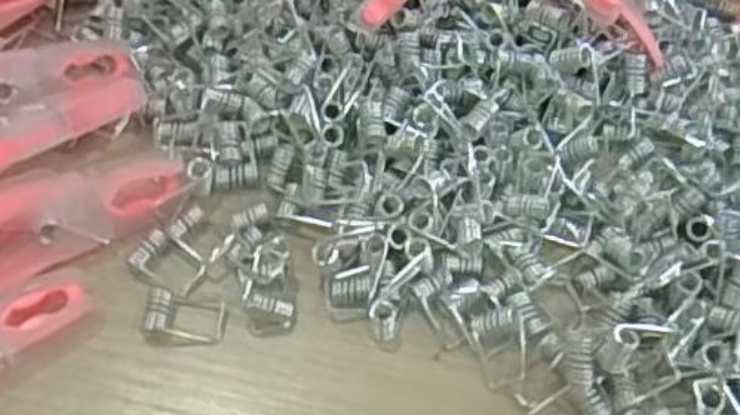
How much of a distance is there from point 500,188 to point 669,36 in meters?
0.096

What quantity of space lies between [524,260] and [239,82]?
11.5 centimetres

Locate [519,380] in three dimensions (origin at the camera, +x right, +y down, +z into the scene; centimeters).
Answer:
(4.4, 5.0, 25.9)

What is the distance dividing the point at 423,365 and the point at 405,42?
0.365ft

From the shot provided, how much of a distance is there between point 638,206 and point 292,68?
0.124 m

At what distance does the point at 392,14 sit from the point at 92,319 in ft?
0.455

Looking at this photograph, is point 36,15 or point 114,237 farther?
point 36,15

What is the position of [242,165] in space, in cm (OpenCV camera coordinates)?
(-4.1, -1.4, 29.3)

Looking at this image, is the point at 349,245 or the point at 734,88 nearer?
the point at 349,245

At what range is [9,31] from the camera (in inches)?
12.76

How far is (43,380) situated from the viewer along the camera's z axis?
260 millimetres

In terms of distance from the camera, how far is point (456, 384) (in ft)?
0.857

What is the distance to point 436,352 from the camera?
10.47 inches

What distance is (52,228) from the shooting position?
272 millimetres

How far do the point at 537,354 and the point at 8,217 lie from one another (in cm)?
16.5

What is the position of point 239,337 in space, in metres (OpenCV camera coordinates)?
(-0.039, 0.039, 0.270)

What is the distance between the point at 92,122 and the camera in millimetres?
287

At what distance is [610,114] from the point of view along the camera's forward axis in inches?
11.89

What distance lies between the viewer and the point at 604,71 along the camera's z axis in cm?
30.2

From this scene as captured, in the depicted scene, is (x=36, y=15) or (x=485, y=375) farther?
(x=36, y=15)

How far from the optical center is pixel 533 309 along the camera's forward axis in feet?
0.866
